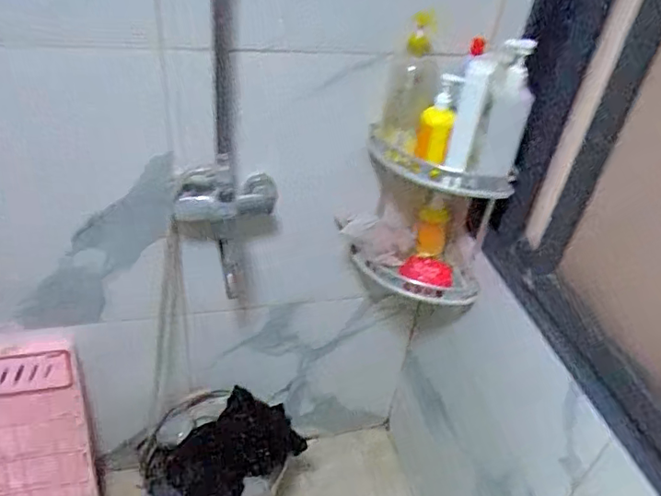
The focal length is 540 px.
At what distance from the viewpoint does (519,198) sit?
100.6 centimetres

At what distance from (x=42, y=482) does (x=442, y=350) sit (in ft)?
3.717

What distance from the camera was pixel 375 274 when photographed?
3.753ft

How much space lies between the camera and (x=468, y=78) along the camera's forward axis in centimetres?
88.0

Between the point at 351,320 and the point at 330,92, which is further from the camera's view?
the point at 351,320

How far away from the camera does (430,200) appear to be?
1.214m

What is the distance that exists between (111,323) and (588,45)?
1042mm

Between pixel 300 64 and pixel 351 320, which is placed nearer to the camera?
pixel 300 64

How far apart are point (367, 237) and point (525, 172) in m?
0.377

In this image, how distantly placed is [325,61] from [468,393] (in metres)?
1.072

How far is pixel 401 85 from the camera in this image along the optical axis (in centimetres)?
97.2

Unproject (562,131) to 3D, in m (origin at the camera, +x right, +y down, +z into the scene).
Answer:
(0.378, -0.189, 0.880)

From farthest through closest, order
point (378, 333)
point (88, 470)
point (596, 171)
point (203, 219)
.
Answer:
point (378, 333) > point (88, 470) > point (203, 219) > point (596, 171)

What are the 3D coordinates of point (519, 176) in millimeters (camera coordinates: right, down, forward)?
(339, -128, 972)

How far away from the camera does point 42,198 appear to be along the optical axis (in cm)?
96.2

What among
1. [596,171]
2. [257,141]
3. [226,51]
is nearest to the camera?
[596,171]

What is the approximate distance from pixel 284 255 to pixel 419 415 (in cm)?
77.6

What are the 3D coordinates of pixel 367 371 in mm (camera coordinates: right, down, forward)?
(112, 370, 1631)

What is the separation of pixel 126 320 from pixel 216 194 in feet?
1.304

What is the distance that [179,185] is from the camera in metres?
0.988

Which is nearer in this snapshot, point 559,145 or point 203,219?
point 559,145

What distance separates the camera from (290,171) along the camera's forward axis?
1.251 metres

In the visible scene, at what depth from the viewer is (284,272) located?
49.33 inches
